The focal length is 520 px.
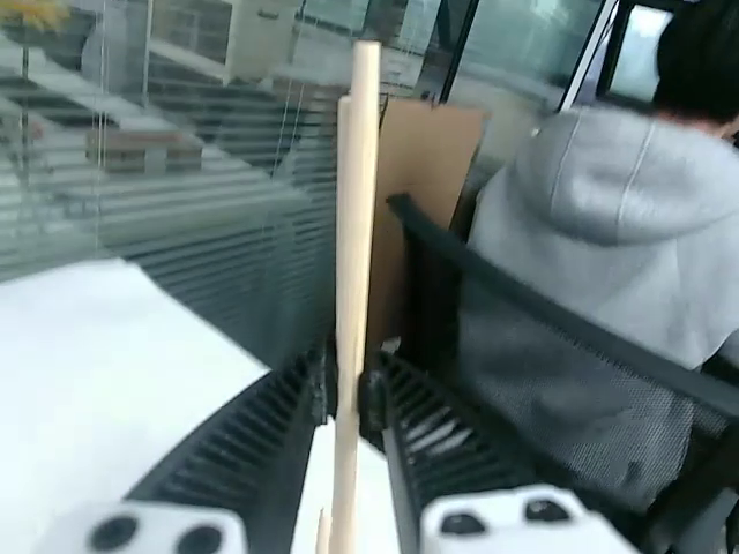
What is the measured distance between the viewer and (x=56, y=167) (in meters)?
0.603

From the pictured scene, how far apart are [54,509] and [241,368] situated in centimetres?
21.8

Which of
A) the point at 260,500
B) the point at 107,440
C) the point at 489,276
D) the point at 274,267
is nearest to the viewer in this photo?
the point at 260,500

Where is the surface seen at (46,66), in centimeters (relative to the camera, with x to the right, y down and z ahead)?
(-35.2, -22.3, 55.0)

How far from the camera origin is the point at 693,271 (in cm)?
65.8

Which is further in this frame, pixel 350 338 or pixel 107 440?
pixel 107 440

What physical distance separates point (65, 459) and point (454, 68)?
1.050 meters

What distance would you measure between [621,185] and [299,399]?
666 mm

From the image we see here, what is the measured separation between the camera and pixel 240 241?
2.897 ft

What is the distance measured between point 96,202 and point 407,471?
27.03 inches

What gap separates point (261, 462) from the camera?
3.54 inches

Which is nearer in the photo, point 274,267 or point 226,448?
point 226,448

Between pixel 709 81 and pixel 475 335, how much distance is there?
43.2cm

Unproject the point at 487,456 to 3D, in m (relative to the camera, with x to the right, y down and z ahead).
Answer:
(0.019, 0.031, 0.091)

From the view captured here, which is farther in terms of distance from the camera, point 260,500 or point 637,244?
point 637,244

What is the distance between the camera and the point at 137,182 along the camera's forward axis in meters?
0.691

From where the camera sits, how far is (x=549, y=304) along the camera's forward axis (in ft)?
1.677

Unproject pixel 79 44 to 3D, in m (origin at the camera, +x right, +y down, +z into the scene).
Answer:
(-0.327, -0.253, 0.566)

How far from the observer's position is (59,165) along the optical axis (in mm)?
605

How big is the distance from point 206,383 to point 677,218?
1.918 feet

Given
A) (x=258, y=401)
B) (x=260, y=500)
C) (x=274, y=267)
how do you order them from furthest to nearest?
1. (x=274, y=267)
2. (x=258, y=401)
3. (x=260, y=500)

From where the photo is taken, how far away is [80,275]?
2.059 ft

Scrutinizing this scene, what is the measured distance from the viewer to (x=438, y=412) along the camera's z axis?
0.105m
